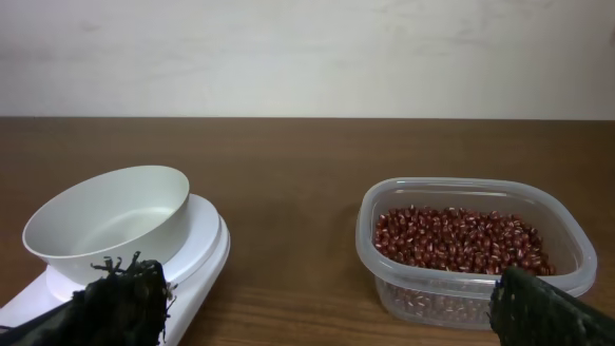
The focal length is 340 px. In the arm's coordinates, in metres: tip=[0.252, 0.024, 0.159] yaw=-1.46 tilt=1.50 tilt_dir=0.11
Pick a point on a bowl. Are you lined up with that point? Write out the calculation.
Bowl: pixel (116, 217)
Where the gripper would land, going straight down: below the picture
Gap right in the picture: about -0.218 m
Gap up in the picture: about 0.189 m
Picture right, in the arm's axes = (cos(yaw), sin(yaw)) = (cos(-1.46), sin(-1.46)) = (0.111, -0.994)
Picture up, in the arm's axes = (-sin(yaw), cos(yaw)) = (0.994, 0.111)
Move = gap right * picture right + gap up * picture up = -0.218 * (0.111, -0.994) + 0.189 * (0.994, 0.111) = (0.164, 0.238) m
Goal = tip + move = (0.252, 0.024) + (0.164, 0.238) = (0.416, 0.262) m
Distance to move = sqrt(0.164^2 + 0.238^2) = 0.289 m
Lined up (within 0.02 m)? 0.289 >= 0.02, so no
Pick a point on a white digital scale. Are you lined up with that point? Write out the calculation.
White digital scale: pixel (193, 268)
Where the gripper would land, going straight down: below the picture
Gap right in the picture: about -0.126 m
Gap up in the picture: about 0.135 m
Picture right, in the arm's axes = (cos(yaw), sin(yaw)) = (cos(-1.46), sin(-1.46)) = (0.111, -0.994)
Picture up, in the arm's axes = (-sin(yaw), cos(yaw)) = (0.994, 0.111)
Move = gap right * picture right + gap up * picture up = -0.126 * (0.111, -0.994) + 0.135 * (0.994, 0.111) = (0.120, 0.140) m
Goal = tip + move = (0.252, 0.024) + (0.120, 0.140) = (0.372, 0.164) m
Distance to move = sqrt(0.120^2 + 0.140^2) = 0.184 m
Lined up (within 0.02 m)? 0.184 >= 0.02, so no
